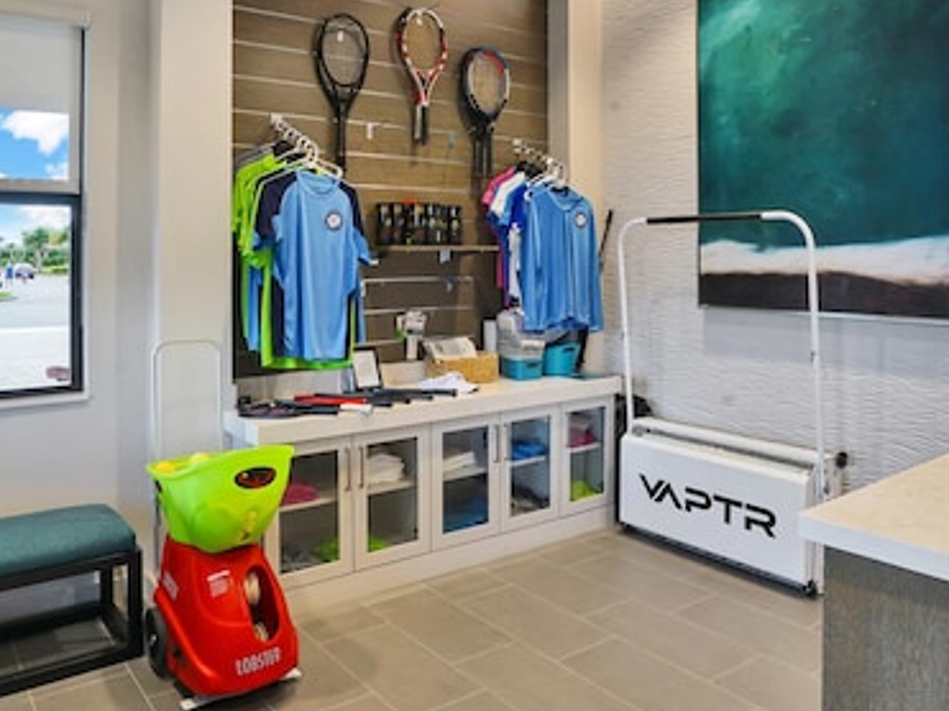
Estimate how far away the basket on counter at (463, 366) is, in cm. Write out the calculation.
Edge pixels: (427, 368), (499, 368)
True span ≈ 36.5 cm
Apparent span = 499 − 427 = 72 px
Focal length ≈ 840 px
Distance from the camera = focal length × true span ÷ apparent span = 840 × 36.5 ÷ 72 = 425.8 cm
